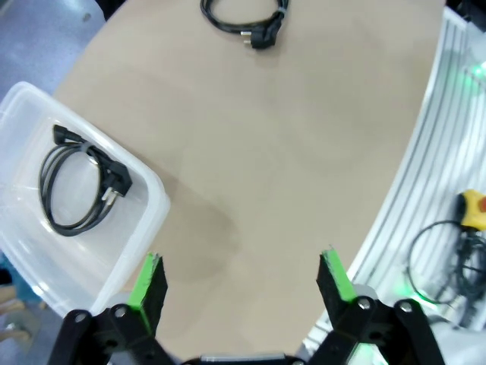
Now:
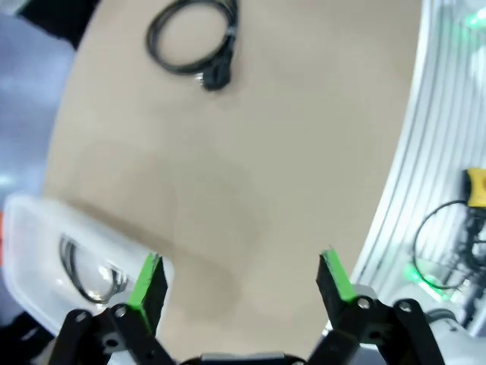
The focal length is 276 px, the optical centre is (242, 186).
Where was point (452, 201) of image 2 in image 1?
[446, 220]
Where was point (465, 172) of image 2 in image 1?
[461, 195]
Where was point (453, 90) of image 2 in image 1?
[454, 122]
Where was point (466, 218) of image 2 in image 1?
[458, 240]
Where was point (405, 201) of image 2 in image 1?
[404, 210]
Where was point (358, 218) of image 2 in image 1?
[372, 189]
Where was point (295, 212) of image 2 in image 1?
[313, 170]
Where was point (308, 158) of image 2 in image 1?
[333, 123]
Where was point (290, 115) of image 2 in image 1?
[321, 84]
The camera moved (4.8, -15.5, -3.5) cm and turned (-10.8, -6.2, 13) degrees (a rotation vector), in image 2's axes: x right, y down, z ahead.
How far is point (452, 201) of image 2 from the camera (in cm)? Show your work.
Same point in image 1: (446, 220)
Lens distortion: too large to triangulate
Depth ≈ 47.9 cm
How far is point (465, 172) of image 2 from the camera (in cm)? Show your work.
Same point in image 1: (461, 195)
Lens distortion: too large to triangulate
Depth ≈ 46.9 cm
